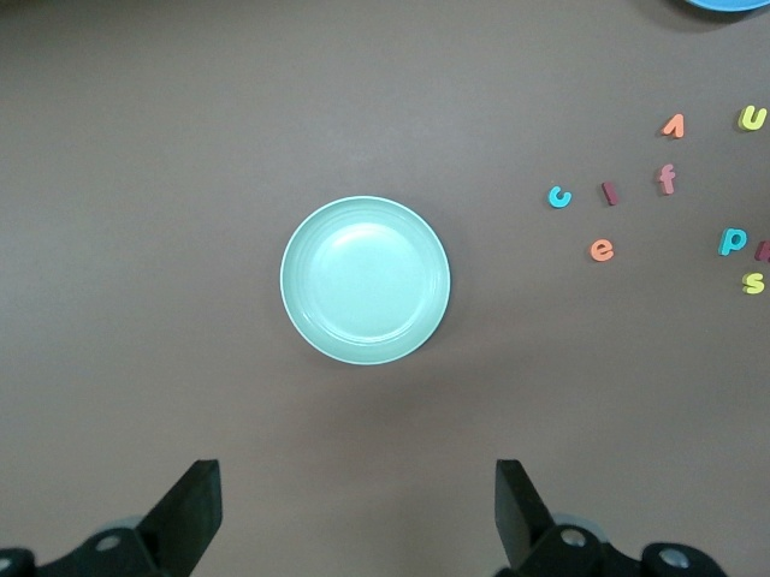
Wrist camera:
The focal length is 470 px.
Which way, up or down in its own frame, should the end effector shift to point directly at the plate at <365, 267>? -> You'd move up.
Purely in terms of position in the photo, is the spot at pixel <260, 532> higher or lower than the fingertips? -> In the photo, the spot at pixel <260, 532> appears lower than the fingertips.
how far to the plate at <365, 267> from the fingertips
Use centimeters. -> It measures 40.5 cm.
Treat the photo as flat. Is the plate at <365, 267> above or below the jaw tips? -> The plate at <365, 267> appears above the jaw tips in the photo.
